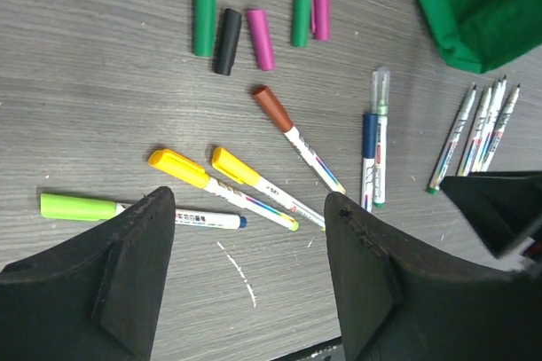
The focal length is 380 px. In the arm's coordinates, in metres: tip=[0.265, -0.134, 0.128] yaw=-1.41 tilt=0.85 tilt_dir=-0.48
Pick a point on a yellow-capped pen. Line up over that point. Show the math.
Yellow-capped pen: at (167, 160)
Going straight down, the gripper lands at: (147, 145)
Error right in the image ~ 0.008 m
Error up in the image ~ -0.009 m
Image right, in the arm's axes = (cos(yaw), sin(yaw)) = (cos(-1.41), sin(-1.41)) = (0.160, -0.987)
Image up, in the arm's axes = (-sin(yaw), cos(yaw)) = (0.987, 0.160)
Move = error right * image right + error up * image up = 0.008 * (0.160, -0.987) + (-0.009) * (0.987, 0.160) = (-0.008, -0.009) m
Goal = tip + move = (0.265, -0.134) + (-0.008, -0.009) = (0.257, -0.143) m
Length of the move = sqrt((-0.008)**2 + (-0.009)**2) = 0.012 m
Lined up already (within 0.02 m)? 0.012 < 0.02, so yes
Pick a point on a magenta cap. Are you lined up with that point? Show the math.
Magenta cap: at (255, 15)
Going straight down, the gripper lands at: (147, 145)
Error right in the image ~ 0.073 m
Error up in the image ~ 0.080 m
Image right, in the arm's axes = (cos(yaw), sin(yaw)) = (cos(-1.41), sin(-1.41)) = (0.160, -0.987)
Image up, in the arm's axes = (-sin(yaw), cos(yaw)) = (0.987, 0.160)
Move = error right * image right + error up * image up = 0.073 * (0.160, -0.987) + 0.080 * (0.987, 0.160) = (0.091, -0.059) m
Goal = tip + move = (0.265, -0.134) + (0.091, -0.059) = (0.356, -0.193) m
Length of the move = sqrt(0.091**2 + (-0.059)**2) = 0.108 m
Lined up (within 0.02 m)? 0.108 >= 0.02, so no
